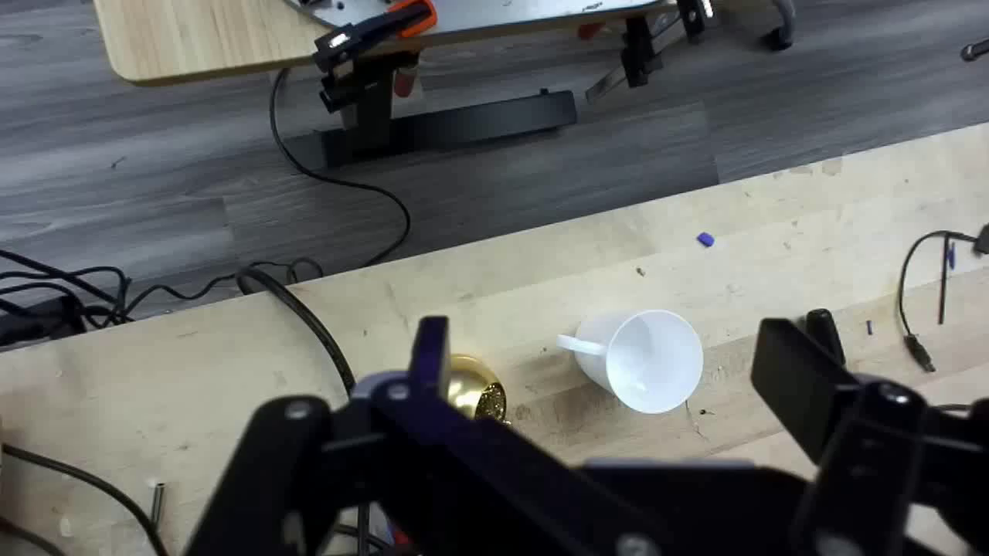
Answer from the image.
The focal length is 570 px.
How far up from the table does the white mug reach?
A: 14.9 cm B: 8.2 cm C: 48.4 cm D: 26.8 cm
B: 8.2 cm
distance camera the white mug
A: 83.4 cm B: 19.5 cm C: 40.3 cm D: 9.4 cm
C: 40.3 cm
